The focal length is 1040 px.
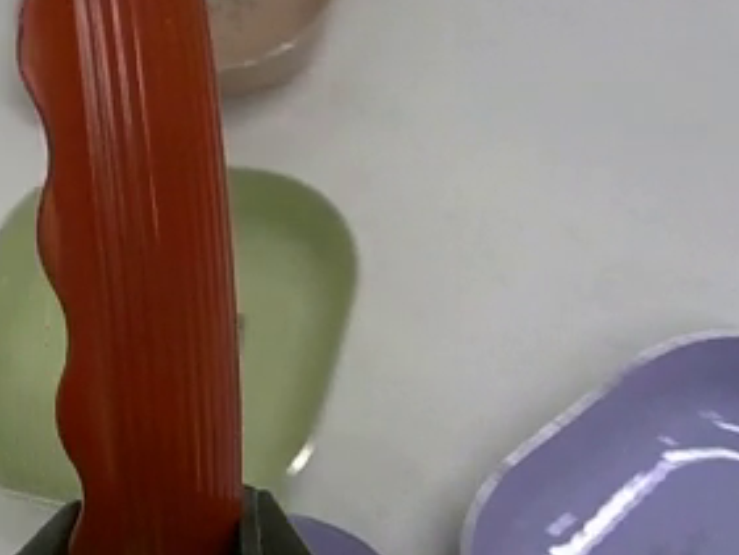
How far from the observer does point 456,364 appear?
1.248ft

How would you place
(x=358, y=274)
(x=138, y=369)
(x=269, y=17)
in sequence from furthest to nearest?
(x=269, y=17) > (x=358, y=274) > (x=138, y=369)

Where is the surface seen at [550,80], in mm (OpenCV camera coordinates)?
(72, -79, 449)

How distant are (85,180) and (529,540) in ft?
0.85

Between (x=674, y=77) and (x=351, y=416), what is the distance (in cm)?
19.3

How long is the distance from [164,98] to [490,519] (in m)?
0.23

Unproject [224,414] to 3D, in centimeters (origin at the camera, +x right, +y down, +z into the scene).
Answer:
(-1.7, 1.6, 12.1)

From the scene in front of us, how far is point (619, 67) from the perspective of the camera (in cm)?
45.0

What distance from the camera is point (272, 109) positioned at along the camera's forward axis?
45.4 cm

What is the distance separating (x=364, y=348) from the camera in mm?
387

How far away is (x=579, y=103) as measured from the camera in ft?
1.45

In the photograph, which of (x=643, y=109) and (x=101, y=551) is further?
(x=643, y=109)

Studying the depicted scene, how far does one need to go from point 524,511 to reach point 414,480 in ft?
0.15

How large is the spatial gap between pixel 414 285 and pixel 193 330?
0.29m

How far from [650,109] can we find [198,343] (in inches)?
13.92

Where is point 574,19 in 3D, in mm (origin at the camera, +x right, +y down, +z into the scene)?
(84, -107, 466)

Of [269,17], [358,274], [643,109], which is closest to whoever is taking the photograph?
[358,274]

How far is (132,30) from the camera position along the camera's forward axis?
106 millimetres

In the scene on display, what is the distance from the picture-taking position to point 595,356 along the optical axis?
378mm

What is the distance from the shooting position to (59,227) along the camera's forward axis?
0.341ft

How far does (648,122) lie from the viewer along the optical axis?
1.421 feet

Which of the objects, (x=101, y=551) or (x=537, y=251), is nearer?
(x=101, y=551)
